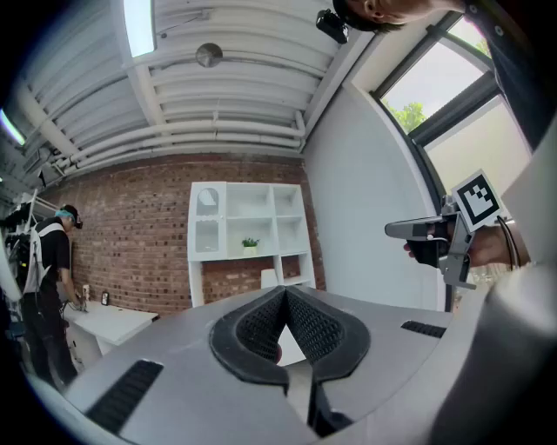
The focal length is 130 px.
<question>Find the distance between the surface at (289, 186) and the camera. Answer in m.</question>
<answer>Roughly 1.25 m from the viewpoint.</answer>
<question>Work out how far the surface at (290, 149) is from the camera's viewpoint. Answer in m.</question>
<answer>Around 1.56 m.</answer>
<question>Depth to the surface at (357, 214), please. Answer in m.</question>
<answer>About 1.04 m from the camera.</answer>
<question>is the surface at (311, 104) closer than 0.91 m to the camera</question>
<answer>Nope.</answer>
